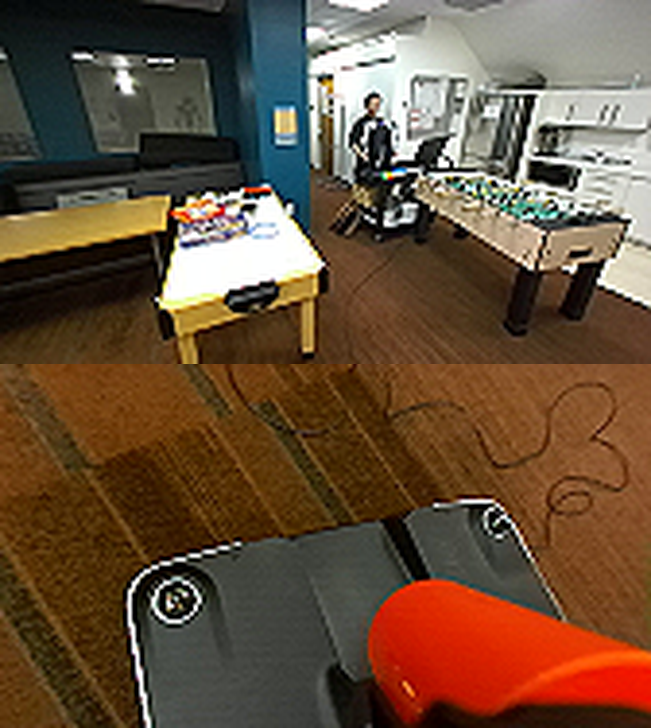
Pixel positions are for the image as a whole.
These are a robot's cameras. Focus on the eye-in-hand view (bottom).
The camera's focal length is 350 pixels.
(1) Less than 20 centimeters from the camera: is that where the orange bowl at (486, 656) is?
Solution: yes
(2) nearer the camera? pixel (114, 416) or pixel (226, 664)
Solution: pixel (226, 664)
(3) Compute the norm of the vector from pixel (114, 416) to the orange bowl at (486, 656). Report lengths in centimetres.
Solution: 86 centimeters
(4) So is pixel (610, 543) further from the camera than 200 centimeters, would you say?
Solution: no
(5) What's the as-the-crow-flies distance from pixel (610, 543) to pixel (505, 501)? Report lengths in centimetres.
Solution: 47 centimeters
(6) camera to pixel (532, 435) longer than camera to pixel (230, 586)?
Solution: yes
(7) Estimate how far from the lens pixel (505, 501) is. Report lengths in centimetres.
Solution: 109 centimeters
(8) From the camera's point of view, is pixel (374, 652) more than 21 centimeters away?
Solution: no
